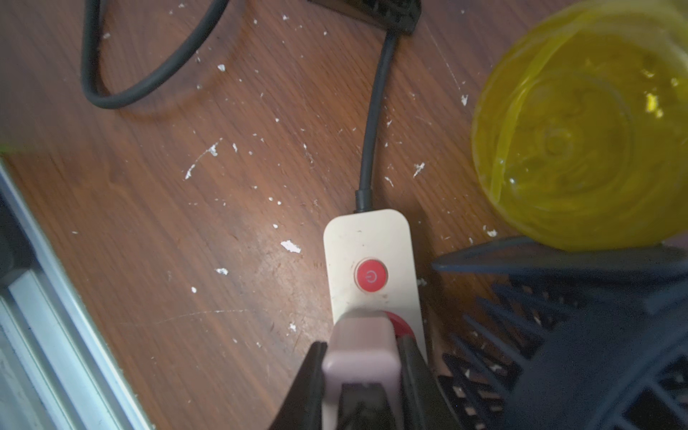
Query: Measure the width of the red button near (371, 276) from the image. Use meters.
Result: about 0.014 meters
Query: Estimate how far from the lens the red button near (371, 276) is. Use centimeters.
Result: about 10.8 centimeters
